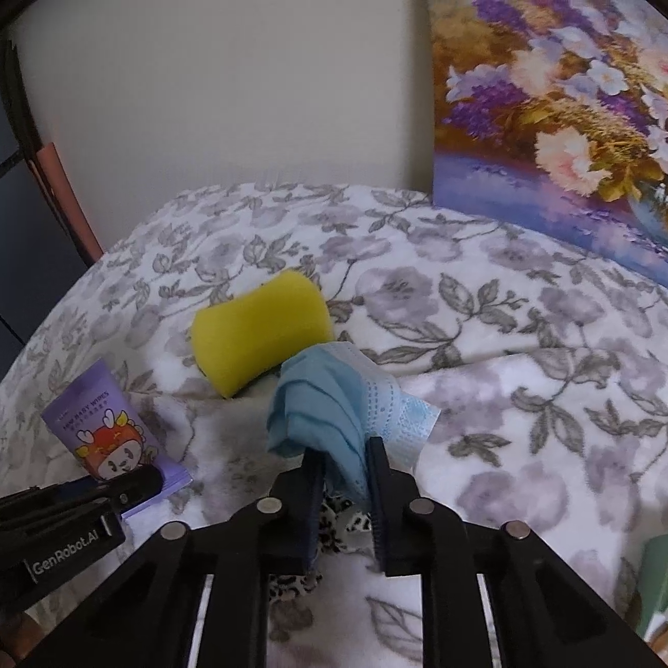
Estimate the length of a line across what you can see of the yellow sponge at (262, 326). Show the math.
Real size ~ 9.7 cm
Opposite edges: (197, 363), (320, 294)
Size in the image = sqrt((320 - 197)**2 + (363 - 294)**2) = 141 px
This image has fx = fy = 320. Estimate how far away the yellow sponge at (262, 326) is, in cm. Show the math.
Depth = focal length * real size / size in the image = 320 * 9.7 / 141 = 22.0 cm
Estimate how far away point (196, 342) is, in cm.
20.8
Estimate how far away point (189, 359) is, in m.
0.24
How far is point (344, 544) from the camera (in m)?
0.13
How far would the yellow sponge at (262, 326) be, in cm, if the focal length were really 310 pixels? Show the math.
Depth = focal length * real size / size in the image = 310 * 9.7 / 141 = 21.3 cm
